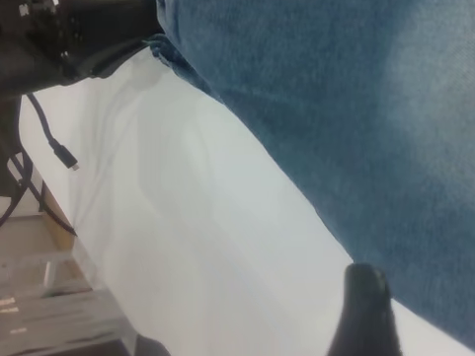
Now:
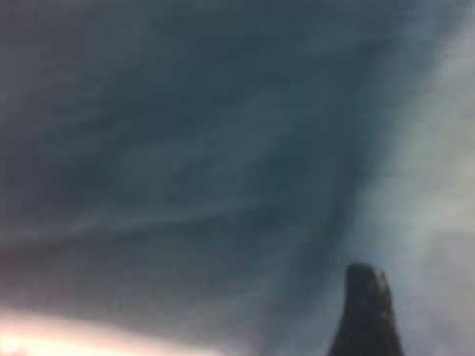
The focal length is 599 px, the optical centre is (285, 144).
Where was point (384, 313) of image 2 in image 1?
on the gripper
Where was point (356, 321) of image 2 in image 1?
on the gripper
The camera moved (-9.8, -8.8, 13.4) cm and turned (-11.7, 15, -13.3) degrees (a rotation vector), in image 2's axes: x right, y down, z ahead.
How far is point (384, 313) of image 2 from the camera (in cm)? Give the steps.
Match in image 1: it moves with the camera, so can't triangulate
Estimated depth ≈ 10.2 cm
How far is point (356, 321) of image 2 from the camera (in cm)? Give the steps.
Match in image 1: it moves with the camera, so can't triangulate
Estimated depth ≈ 10.0 cm
